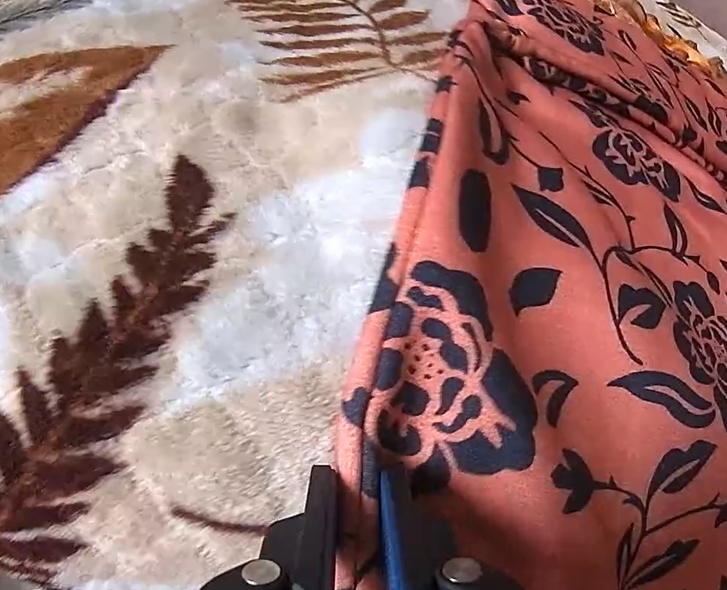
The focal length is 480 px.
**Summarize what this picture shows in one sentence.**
A gripper is positioned at the edge of a coral-coloured fabric with a dark floral print, which lies on a fluffy cream blanket decorated with brown leaves.

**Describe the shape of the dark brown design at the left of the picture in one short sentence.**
It is shaped like a long leafy frond with jagged, pointed leaflets along a central stem.

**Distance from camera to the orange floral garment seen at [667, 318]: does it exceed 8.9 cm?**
yes

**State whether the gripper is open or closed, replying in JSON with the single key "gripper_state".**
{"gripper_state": "open"}

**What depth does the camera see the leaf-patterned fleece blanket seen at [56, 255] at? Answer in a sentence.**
Its depth is about 13.9 cm.

